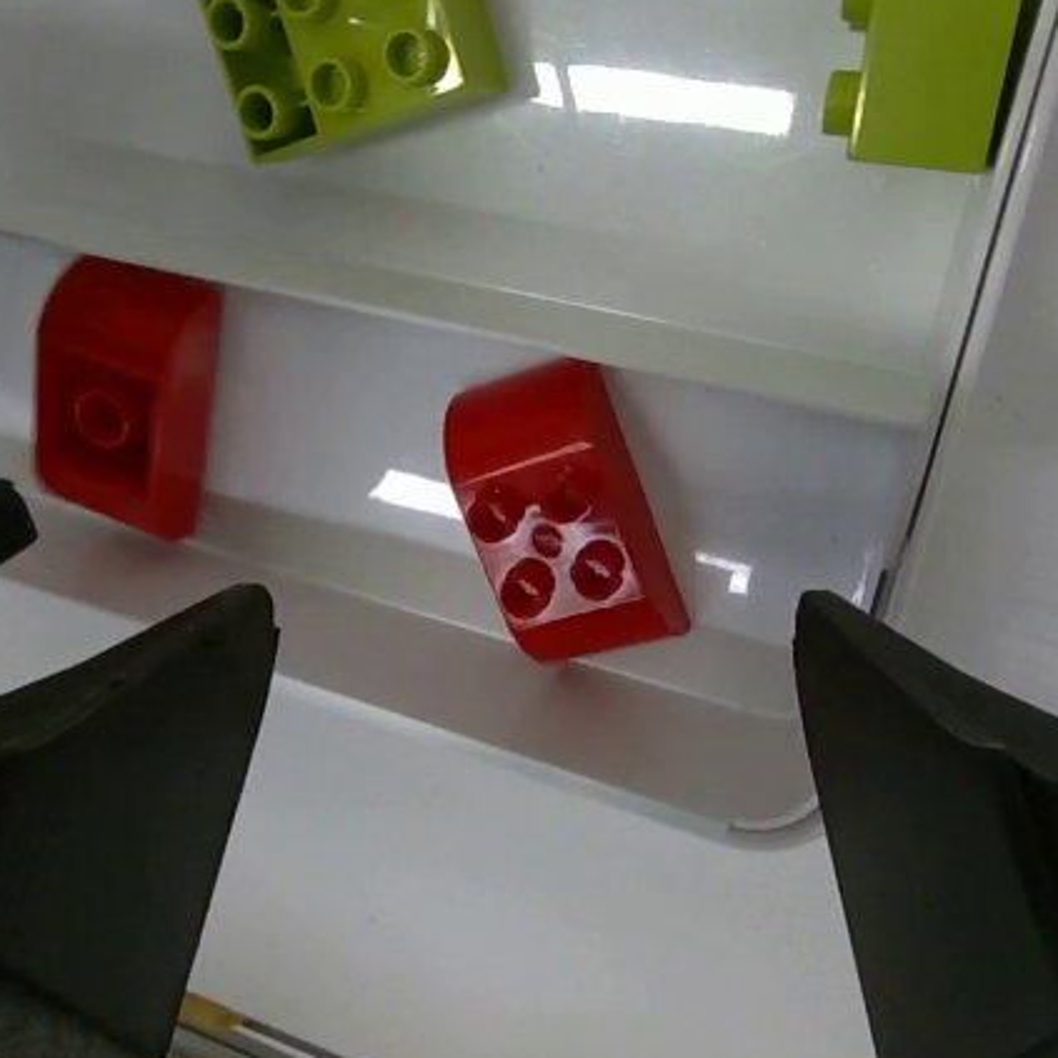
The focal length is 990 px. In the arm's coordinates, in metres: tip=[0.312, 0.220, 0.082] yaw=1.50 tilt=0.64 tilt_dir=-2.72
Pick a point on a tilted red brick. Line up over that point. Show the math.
Tilted red brick: at (564, 511)
Going straight down, the gripper lands at: (612, 522)
Gap right in the picture ≈ -0.009 m
Gap up in the picture ≈ 0.001 m
Picture right, in the arm's axes = (cos(yaw), sin(yaw)) = (cos(1.50), sin(1.50)) = (0.071, 0.997)
Picture up, in the arm's axes = (-sin(yaw), cos(yaw)) = (-0.997, 0.071)
Move = gap right × picture right + gap up × picture up = -0.009 × (0.071, 0.997) + 0.001 × (-0.997, 0.071) = (-0.002, -0.009) m
Goal = tip + move = (0.312, 0.220) + (-0.002, -0.009) = (0.310, 0.211) m
Length of the move = √((-0.002)² + (-0.009)²) = 0.009 m
Lined up before moving (within 0.02 m)? 0.009 < 0.02, so yes
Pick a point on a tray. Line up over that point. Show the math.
Tray: at (498, 306)
Going straight down, the gripper lands at: (612, 522)
Gap right in the picture ≈ -0.028 m
Gap up in the picture ≈ 0.037 m
Picture right, in the arm's axes = (cos(yaw), sin(yaw)) = (cos(1.50), sin(1.50)) = (0.071, 0.997)
Picture up, in the arm's axes = (-sin(yaw), cos(yaw)) = (-0.997, 0.071)
Move = gap right × picture right + gap up × picture up = -0.028 × (0.071, 0.997) + 0.037 × (-0.997, 0.071) = (-0.039, -0.025) m
Goal = tip + move = (0.312, 0.220) + (-0.039, -0.025) = (0.273, 0.195) m
Length of the move = √((-0.039)² + (-0.025)²) = 0.046 m
Lined up before moving (within 0.02 m)? 0.046 ≥ 0.02, so no
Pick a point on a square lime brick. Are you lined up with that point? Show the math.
Square lime brick: at (351, 31)
Going straight down, the gripper lands at: (612, 522)
Gap right in the picture ≈ -0.047 m
Gap up in the picture ≈ 0.087 m
Picture right, in the arm's axes = (cos(yaw), sin(yaw)) = (cos(1.50), sin(1.50)) = (0.071, 0.997)
Picture up, in the arm's axes = (-sin(yaw), cos(yaw)) = (-0.997, 0.071)
Move = gap right × picture right + gap up × picture up = -0.047 × (0.071, 0.997) + 0.087 × (-0.997, 0.071) = (-0.090, -0.041) m
Goal = tip + move = (0.312, 0.220) + (-0.090, -0.041) = (0.222, 0.179) m
Length of the move = √((-0.090)² + (-0.041)²) = 0.099 m
Lined up (within 0.02 m)? 0.099 ≥ 0.02, so no
